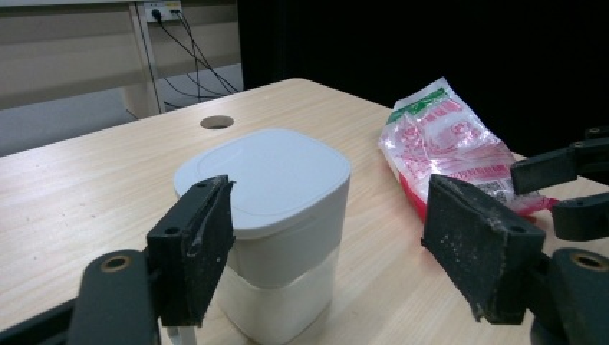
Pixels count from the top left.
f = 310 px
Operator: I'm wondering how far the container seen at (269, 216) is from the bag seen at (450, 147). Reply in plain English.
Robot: The distance from the bag seen at (450, 147) to the container seen at (269, 216) is 27.2 centimetres.
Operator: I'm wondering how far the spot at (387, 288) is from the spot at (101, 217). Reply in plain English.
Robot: The distance from the spot at (101, 217) to the spot at (387, 288) is 26.2 centimetres.
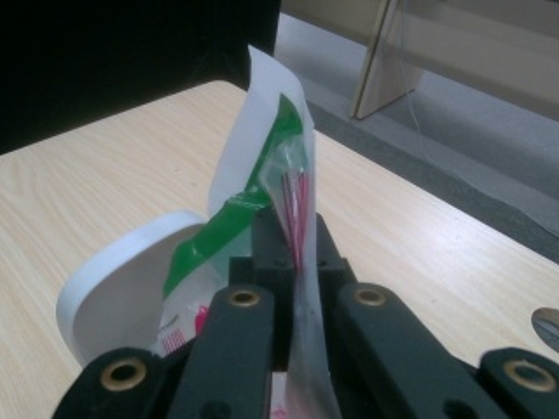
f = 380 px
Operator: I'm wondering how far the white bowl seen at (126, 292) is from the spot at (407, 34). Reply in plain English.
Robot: The distance from the spot at (407, 34) to the white bowl seen at (126, 292) is 169.0 centimetres.
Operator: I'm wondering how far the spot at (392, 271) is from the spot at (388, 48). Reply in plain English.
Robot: The distance from the spot at (388, 48) to the spot at (392, 271) is 149.0 centimetres.
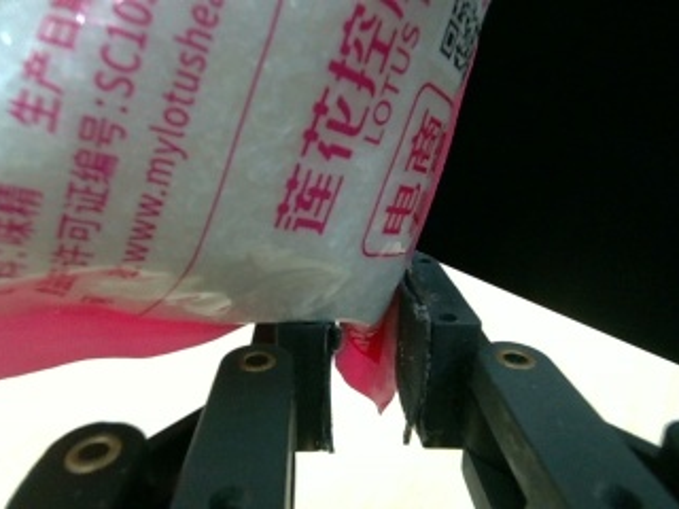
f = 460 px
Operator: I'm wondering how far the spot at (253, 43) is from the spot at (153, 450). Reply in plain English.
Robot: The distance from the spot at (153, 450) to the spot at (253, 43) is 5.4 centimetres.
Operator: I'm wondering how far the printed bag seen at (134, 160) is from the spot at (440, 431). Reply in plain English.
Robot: The distance from the spot at (440, 431) to the printed bag seen at (134, 160) is 6.6 centimetres.
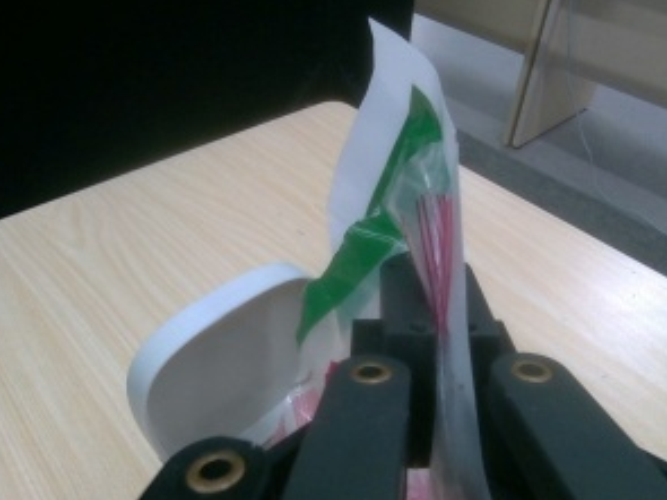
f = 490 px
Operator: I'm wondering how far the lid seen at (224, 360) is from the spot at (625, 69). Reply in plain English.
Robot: The distance from the spot at (625, 69) to the lid seen at (224, 360) is 166.0 centimetres.
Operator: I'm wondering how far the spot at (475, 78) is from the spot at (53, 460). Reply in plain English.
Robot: The distance from the spot at (53, 460) to the spot at (475, 78) is 224.6 centimetres.
